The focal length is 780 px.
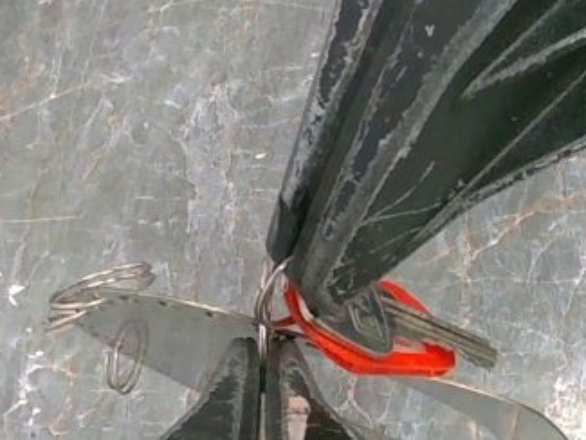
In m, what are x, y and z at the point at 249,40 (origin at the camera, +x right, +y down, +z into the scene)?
(-0.027, -0.109, 0.481)

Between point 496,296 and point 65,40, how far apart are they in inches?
12.27

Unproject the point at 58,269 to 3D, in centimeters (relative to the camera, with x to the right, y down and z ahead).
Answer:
(-13.3, 2.8, 43.8)

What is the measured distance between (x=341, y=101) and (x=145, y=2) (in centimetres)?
43.7

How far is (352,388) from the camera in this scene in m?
0.393

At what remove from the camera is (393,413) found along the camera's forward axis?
1.263 feet

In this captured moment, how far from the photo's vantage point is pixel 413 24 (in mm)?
91

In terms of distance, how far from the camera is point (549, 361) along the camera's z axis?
0.380m

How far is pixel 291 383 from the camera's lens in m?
0.119

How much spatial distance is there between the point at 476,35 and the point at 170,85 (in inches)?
15.96

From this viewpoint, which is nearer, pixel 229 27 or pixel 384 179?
pixel 384 179

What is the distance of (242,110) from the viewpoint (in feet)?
1.517

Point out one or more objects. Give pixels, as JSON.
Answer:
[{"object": "red key", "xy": [381, 352]}, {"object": "grey keyring", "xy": [168, 339]}]

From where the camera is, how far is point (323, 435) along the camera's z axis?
0.097 metres

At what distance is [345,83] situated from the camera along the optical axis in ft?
0.325

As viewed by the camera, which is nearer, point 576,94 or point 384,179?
point 384,179

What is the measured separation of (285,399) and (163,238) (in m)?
0.332
